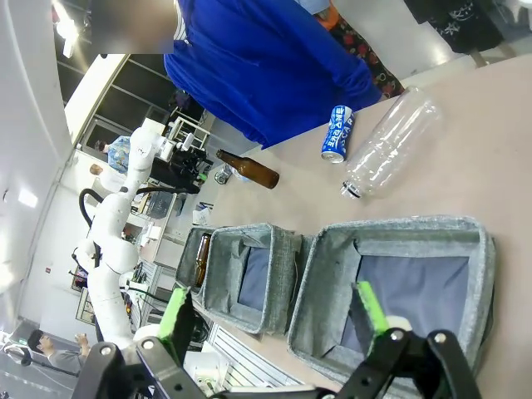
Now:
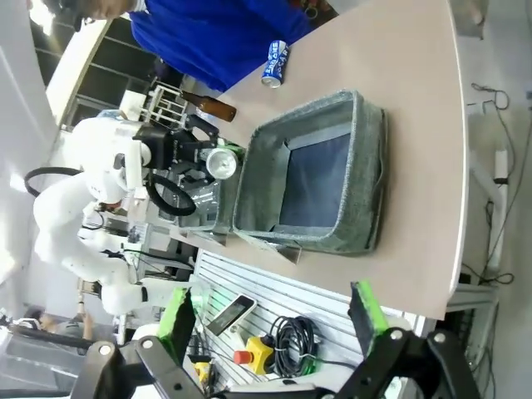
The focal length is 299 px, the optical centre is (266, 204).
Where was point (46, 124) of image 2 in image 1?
[61, 141]
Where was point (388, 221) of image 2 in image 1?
[484, 373]
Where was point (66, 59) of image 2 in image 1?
[88, 77]
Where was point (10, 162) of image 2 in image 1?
[19, 176]
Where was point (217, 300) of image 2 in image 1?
[236, 379]
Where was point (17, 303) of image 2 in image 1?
[12, 316]
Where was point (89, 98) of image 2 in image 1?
[107, 120]
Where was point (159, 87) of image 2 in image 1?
[179, 119]
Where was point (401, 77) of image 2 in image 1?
[514, 195]
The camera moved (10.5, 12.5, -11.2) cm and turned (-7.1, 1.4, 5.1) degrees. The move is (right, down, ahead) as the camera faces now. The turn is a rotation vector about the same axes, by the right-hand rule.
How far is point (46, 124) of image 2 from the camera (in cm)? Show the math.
Same point in image 1: (61, 141)
Lens distortion: too large to triangulate
Depth by eye ≈ 431.0 cm
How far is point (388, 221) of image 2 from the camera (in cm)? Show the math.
Same point in image 1: (484, 373)
Lens distortion: too large to triangulate
Depth by eye ≈ 39.2 cm
